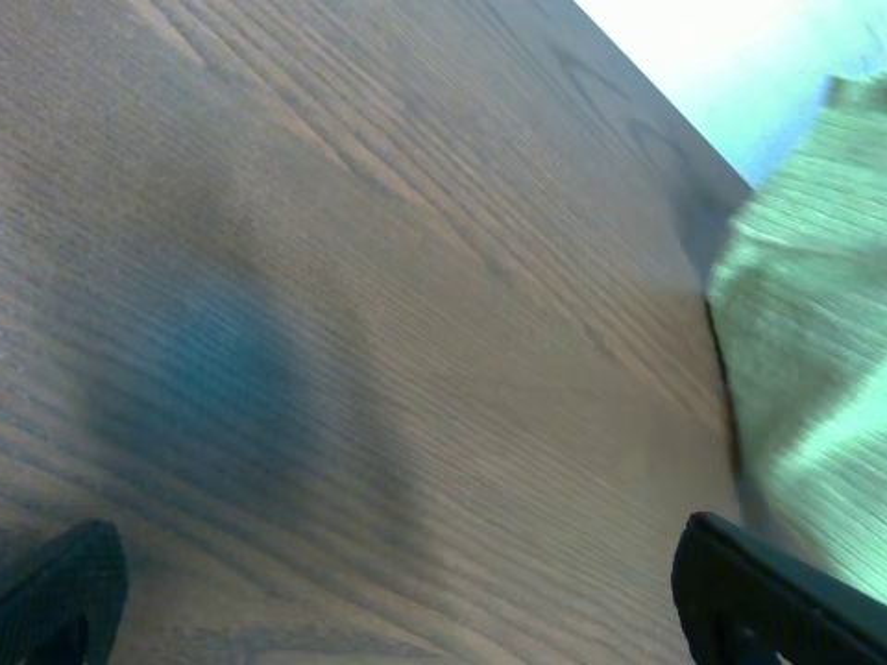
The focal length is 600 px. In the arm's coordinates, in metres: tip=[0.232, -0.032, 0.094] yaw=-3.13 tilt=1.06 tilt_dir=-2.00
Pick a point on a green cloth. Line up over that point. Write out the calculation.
Green cloth: pixel (841, 289)
Spot straight below the gripper: (160, 578)
Error right in the image ≈ 0.367 m
Error up in the image ≈ 0.183 m
Image right, in the arm's axes = (cos(yaw), sin(yaw)) = (cos(-3.13), sin(-3.13)) = (-1.000, -0.012)
Image up, in the arm's axes = (-sin(yaw), cos(yaw)) = (0.012, -1.000)
Move = error right × image right + error up × image up = 0.367 × (-1.000, -0.012) + 0.183 × (0.012, -1.000) = (-0.365, -0.187) m
New position = tip + move = (0.232, -0.032) + (-0.365, -0.187) = (-0.133, -0.219) m
Distance to move = √((-0.365)² + (-0.187)²) = 0.410 m
Lined up before moving (within 0.02 m)? 0.410 ≥ 0.02, so no
